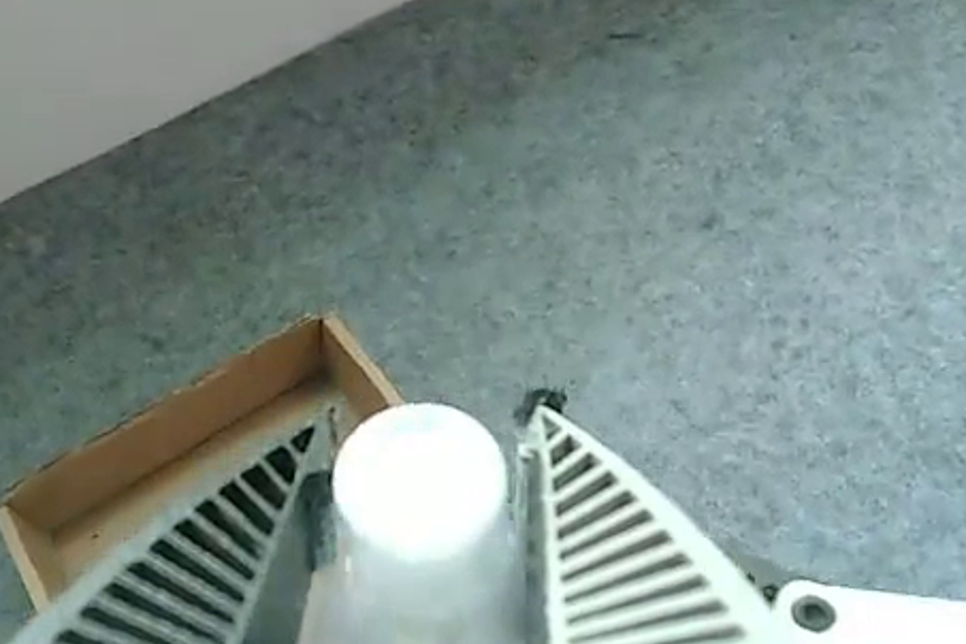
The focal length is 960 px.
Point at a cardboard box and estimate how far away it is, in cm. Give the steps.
Location: (99, 491)
Endpoints: (11, 555), (364, 352)
Apparent size = sqrt((364 - 11)**2 + (555 - 352)**2) = 407 px
Actual size ~ 15.5 cm
Depth = focal length * actual size / apparent size = 960 * 15.5 / 407 = 36.6 cm
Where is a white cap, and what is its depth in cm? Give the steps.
Location: (421, 480)
Endpoints: (333, 483), (506, 483)
Apparent size = 506 - 333 = 173 px
Actual size ~ 2.2 cm
Depth = focal length * actual size / apparent size = 960 * 2.2 / 173 = 12.2 cm
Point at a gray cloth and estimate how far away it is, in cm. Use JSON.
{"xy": [649, 169], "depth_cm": 49.5}
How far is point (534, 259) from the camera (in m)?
0.468
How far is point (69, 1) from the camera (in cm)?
44.8
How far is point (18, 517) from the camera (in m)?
0.379
